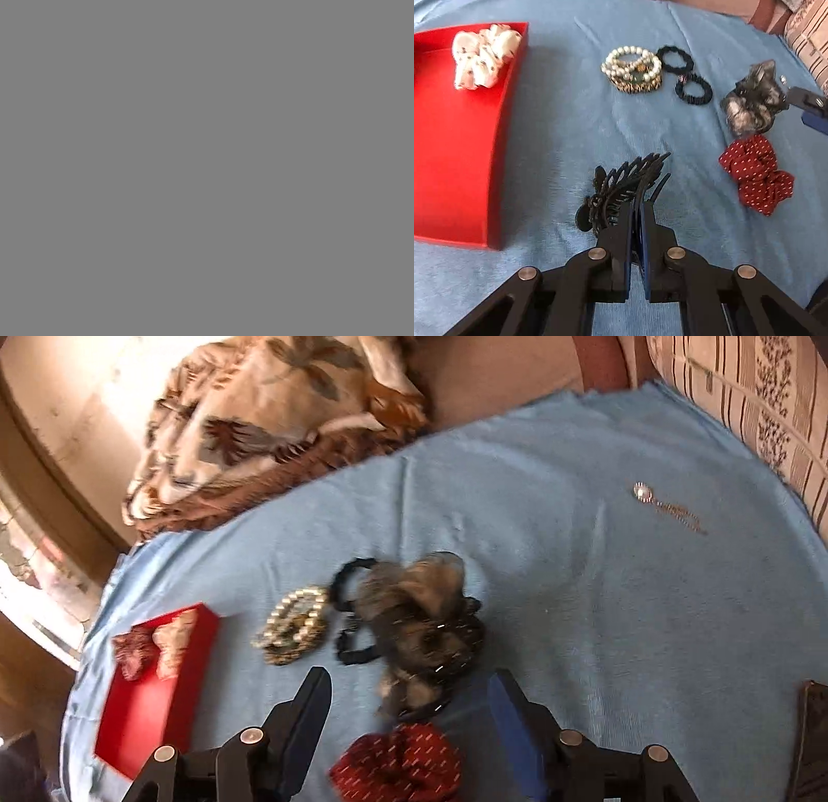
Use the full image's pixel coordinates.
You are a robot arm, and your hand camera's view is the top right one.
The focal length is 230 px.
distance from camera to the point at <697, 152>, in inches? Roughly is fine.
About 9 inches
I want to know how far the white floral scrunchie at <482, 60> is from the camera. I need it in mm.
About 165 millimeters
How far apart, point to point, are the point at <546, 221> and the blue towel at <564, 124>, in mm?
About 92 millimeters
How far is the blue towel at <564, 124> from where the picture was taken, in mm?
About 204 millimeters
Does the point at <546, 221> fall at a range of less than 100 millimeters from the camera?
No
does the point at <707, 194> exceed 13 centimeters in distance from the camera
Yes
